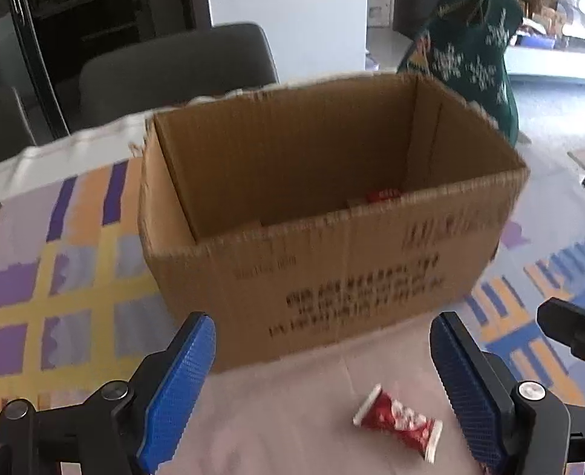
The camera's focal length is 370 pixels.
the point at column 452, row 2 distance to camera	32.9 cm.
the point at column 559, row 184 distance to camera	39.3 cm.
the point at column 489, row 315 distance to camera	28.8 cm.
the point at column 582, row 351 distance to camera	9.9 cm.
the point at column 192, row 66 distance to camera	60.2 cm.
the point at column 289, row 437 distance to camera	23.8 cm.
